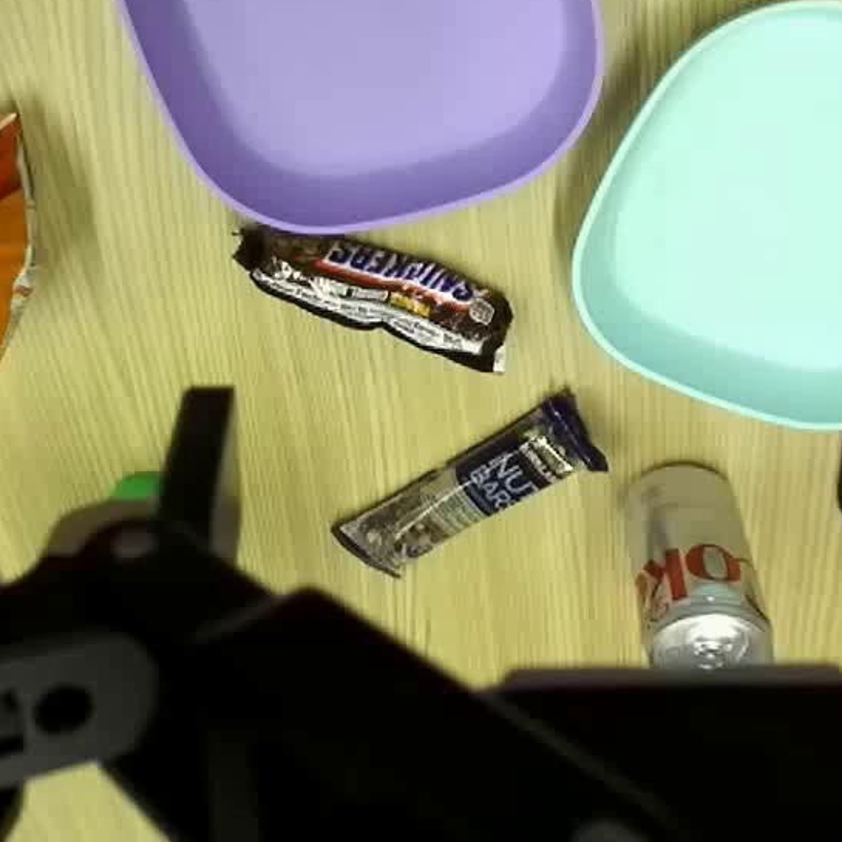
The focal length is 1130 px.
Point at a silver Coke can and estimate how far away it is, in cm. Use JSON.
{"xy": [694, 550], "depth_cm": 51.5}
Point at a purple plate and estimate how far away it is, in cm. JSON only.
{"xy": [343, 195], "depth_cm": 51.2}
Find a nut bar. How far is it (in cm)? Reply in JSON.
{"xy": [471, 487], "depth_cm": 57.7}
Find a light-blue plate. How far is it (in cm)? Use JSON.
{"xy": [838, 217], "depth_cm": 48.7}
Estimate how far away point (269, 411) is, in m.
0.59
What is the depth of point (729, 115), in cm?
47.1
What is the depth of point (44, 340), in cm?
58.5
